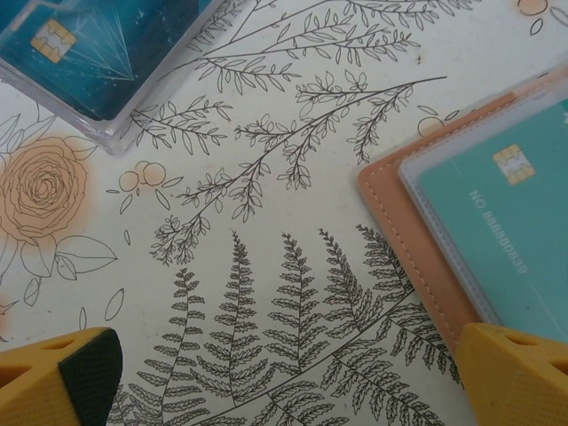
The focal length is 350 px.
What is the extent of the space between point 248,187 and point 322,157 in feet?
0.10

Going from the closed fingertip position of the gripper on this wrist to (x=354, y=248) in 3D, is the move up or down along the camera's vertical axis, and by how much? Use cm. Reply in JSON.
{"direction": "up", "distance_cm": 2.3}

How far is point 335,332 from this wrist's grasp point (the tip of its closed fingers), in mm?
26

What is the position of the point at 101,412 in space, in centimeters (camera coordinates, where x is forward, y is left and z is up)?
(8.7, 4.5, -5.0)

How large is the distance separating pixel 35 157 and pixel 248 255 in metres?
0.10

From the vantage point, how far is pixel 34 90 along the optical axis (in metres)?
0.11

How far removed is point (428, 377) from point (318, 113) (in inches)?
3.77

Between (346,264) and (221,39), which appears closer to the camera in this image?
(346,264)

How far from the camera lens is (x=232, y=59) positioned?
137 millimetres

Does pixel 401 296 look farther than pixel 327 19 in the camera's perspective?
No

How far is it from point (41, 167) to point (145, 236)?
0.06 metres

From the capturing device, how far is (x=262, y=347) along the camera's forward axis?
0.382ft

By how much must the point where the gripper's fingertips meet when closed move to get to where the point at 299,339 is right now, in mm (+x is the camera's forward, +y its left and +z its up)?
(22, -4, -7)

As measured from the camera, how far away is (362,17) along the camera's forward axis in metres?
0.13

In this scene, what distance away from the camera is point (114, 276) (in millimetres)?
128

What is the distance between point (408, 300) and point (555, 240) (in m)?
0.04

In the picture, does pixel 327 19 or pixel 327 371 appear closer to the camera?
pixel 327 371

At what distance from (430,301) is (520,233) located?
1.30 inches

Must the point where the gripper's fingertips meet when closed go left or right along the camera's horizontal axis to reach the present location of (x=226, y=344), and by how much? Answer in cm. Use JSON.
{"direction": "left", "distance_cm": 2.0}

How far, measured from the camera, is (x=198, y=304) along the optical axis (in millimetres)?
122

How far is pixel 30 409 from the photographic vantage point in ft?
0.21

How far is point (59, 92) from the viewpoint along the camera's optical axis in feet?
0.38

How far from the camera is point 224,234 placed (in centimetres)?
12.5

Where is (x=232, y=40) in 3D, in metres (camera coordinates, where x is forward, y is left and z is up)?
(0.139, 0.019, 0.069)

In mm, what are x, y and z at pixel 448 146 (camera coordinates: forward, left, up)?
(111, -54, 21)
